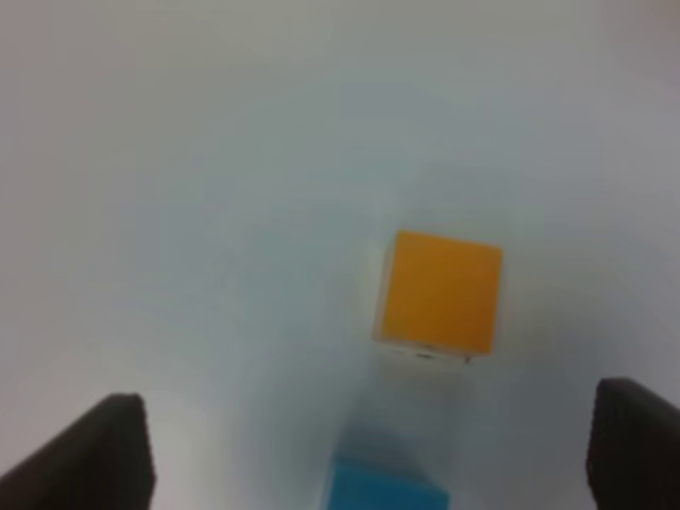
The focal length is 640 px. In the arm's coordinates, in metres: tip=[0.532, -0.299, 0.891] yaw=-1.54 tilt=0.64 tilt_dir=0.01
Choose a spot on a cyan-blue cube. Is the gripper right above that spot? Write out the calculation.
Cyan-blue cube: pixel (384, 491)
Spot straight below the gripper: (342, 421)
Gap right in the image ≈ 0.013 m
Gap up in the image ≈ -0.022 m
Image right, in the arm's axes = (cos(yaw), sin(yaw)) = (cos(-1.54), sin(-1.54)) = (0.031, -1.000)
Image up, in the arm's axes = (-sin(yaw), cos(yaw)) = (1.000, 0.031)
Move = gap right × image right + gap up × image up = 0.013 × (0.031, -1.000) + (-0.022) × (1.000, 0.031) = (-0.022, -0.014) m
Target = tip + move = (0.532, -0.299) + (-0.022, -0.014) = (0.510, -0.313) m
Length of the move = √((-0.022)² + (-0.014)²) = 0.026 m
Lined up (within 0.02 m)? 0.026 ≥ 0.02, so no
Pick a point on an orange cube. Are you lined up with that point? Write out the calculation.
Orange cube: pixel (442, 292)
Spot straight below the gripper: (342, 421)
Gap right in the image ≈ 0.035 m
Gap up in the image ≈ 0.046 m
Image right, in the arm's axes = (cos(yaw), sin(yaw)) = (cos(-1.54), sin(-1.54)) = (0.031, -1.000)
Image up, in the arm's axes = (-sin(yaw), cos(yaw)) = (1.000, 0.031)
Move = gap right × image right + gap up × image up = 0.035 × (0.031, -1.000) + 0.046 × (1.000, 0.031) = (0.047, -0.034) m
Target = tip + move = (0.532, -0.299) + (0.047, -0.034) = (0.579, -0.333) m
Length of the move = √(0.047² + (-0.034)²) = 0.058 m
Lined up (within 0.02 m)? 0.058 ≥ 0.02, so no
